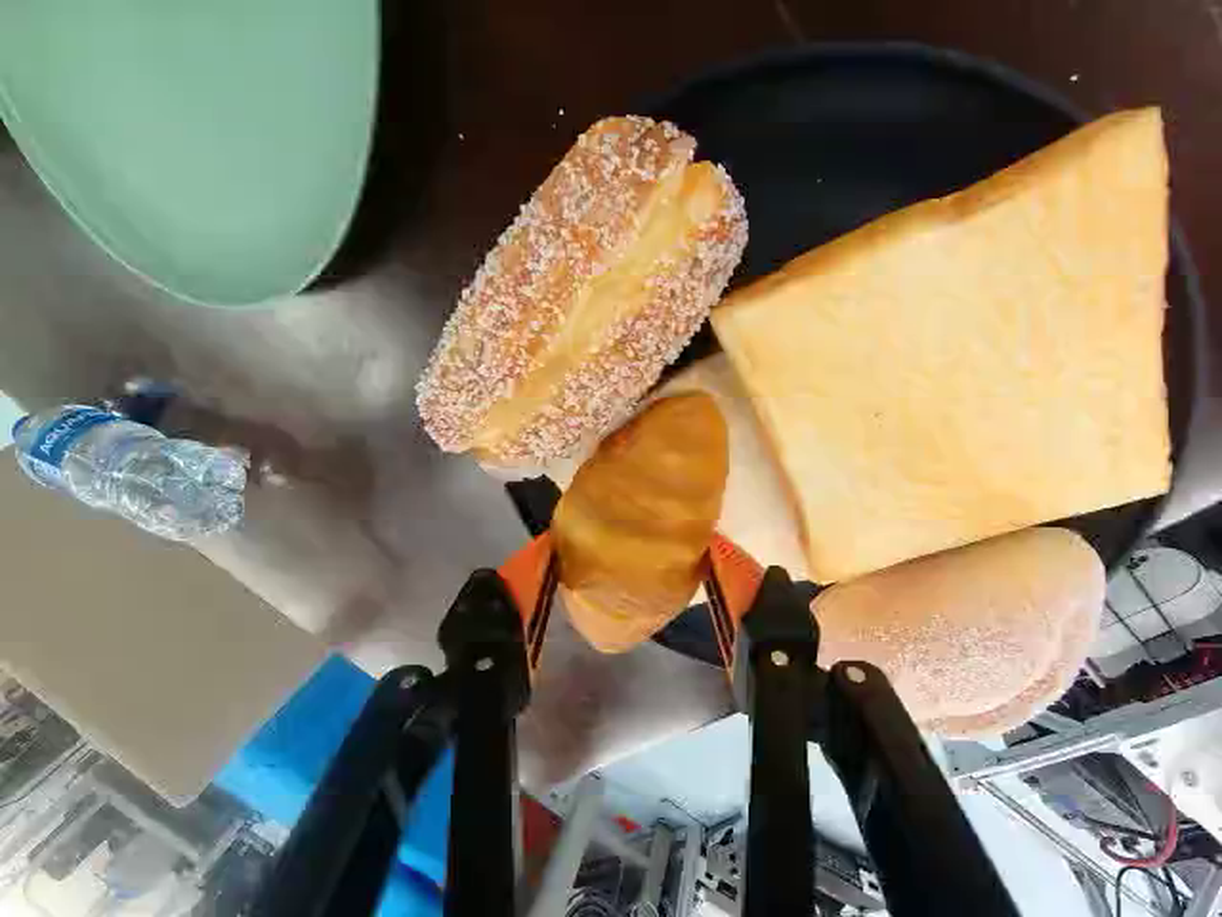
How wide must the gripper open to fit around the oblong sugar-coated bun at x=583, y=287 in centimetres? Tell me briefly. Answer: Somewhere near 5.8cm.
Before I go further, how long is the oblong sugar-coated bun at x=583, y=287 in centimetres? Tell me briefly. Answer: 11.4cm, roughly.
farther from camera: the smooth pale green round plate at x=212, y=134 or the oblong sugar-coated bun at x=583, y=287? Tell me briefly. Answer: Looks like the smooth pale green round plate.
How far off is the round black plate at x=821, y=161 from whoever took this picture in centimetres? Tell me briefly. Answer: The depth is 14.0cm.
